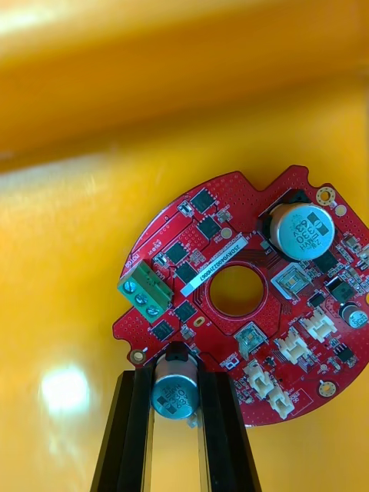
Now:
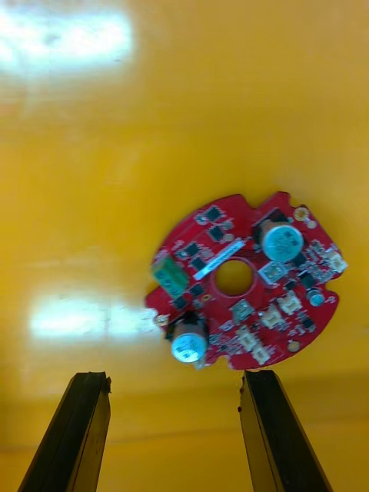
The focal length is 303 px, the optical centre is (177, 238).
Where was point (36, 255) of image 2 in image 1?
out of view
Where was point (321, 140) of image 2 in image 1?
[107, 359]
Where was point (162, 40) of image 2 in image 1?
out of view
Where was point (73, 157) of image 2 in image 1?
out of view
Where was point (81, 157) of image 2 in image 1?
out of view
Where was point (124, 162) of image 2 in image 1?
out of view
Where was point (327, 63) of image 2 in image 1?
[78, 298]
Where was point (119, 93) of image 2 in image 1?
out of view
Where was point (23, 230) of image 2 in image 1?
out of view
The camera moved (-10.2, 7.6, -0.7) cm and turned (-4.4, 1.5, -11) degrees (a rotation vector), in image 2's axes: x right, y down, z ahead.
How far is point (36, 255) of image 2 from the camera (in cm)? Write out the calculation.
Match in image 1: out of view, so can't triangulate
Estimated depth ≈ 14.2 cm
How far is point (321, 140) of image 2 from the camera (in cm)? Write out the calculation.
Match in image 1: (107, 359)
Lens distortion: small
With the camera's turn undone = (107, 359) rotated by (4.4, -1.5, 11) degrees = (81, 318)
Shift in x = 81 - 321 = -240 px
Pixels from centre = 81 - 177 = -96 px
Depth = (focal length · move right - pixels from centre · move ahead) / shift = (303 · (-10.2) - (-96) · (-0.7)) / (-240) = (-3090.6 - 67.2) / (-240) = -3157.8 / (-240) = 13.2 cm
